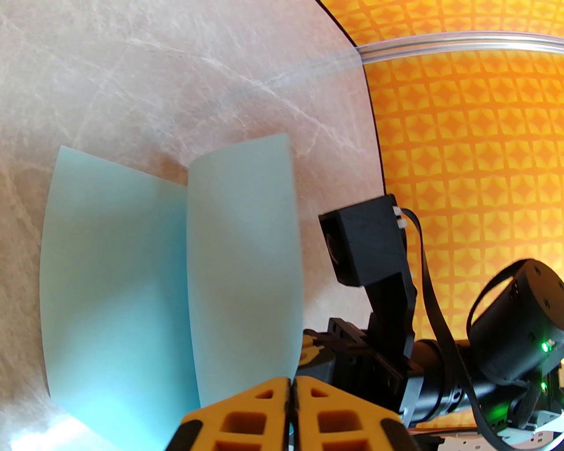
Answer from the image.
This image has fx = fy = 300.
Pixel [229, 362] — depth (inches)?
4.0 in
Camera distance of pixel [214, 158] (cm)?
11.3 cm
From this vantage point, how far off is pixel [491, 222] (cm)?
50.6 cm
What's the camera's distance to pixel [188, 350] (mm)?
143 mm
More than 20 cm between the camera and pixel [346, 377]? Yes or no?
No
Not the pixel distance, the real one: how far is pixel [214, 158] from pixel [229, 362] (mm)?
79 mm
